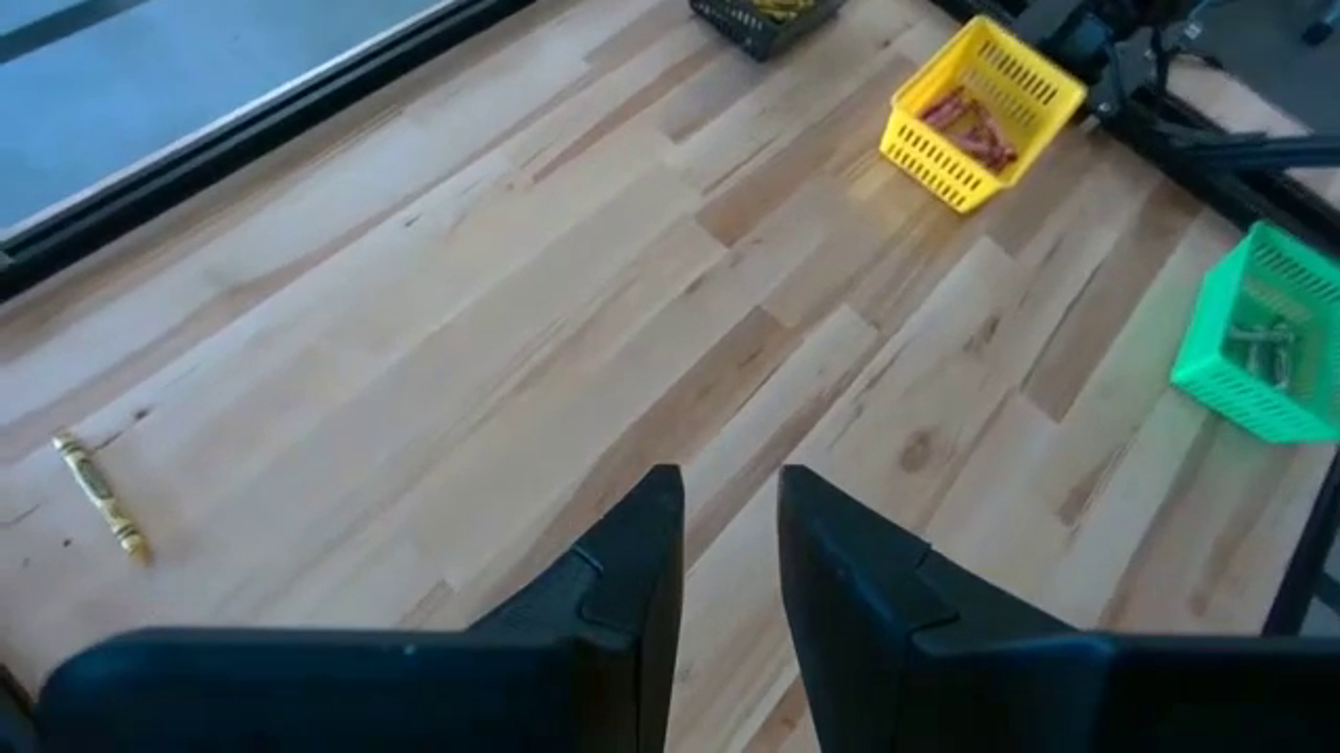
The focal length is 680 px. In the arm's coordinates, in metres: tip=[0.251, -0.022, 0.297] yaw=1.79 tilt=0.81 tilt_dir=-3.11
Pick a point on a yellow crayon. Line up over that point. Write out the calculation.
Yellow crayon: at (72, 450)
Spot straight below the gripper: (592, 644)
Gap right in the image: about -0.297 m
Gap up in the image: about 0.099 m
Image right, in the arm's axes = (cos(yaw), sin(yaw)) = (cos(1.79), sin(1.79)) = (-0.217, 0.976)
Image up, in the arm's axes = (-sin(yaw), cos(yaw)) = (-0.976, -0.217)
Move = gap right * image right + gap up * image up = -0.297 * (-0.217, 0.976) + 0.099 * (-0.976, -0.217) = (-0.032, -0.311) m
Goal = tip + move = (0.251, -0.022) + (-0.032, -0.311) = (0.219, -0.333) m
Distance to move = sqrt((-0.032)^2 + (-0.311)^2) = 0.313 m
Lined up before the move (within 0.02 m)? 0.313 >= 0.02, so no
